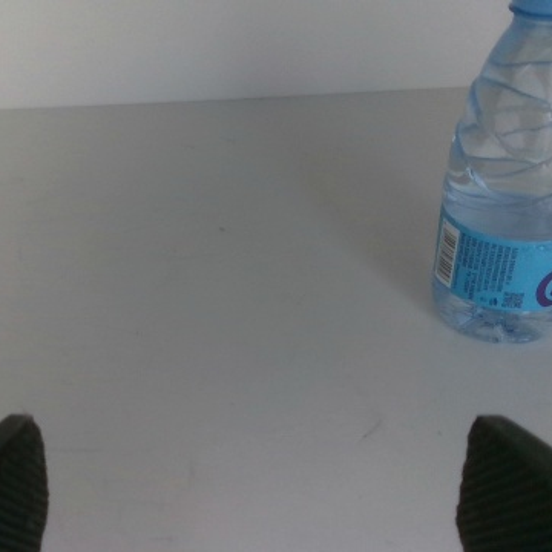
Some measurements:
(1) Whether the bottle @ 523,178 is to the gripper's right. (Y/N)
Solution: Y.
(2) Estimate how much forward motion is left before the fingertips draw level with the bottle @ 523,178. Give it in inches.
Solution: 7.2
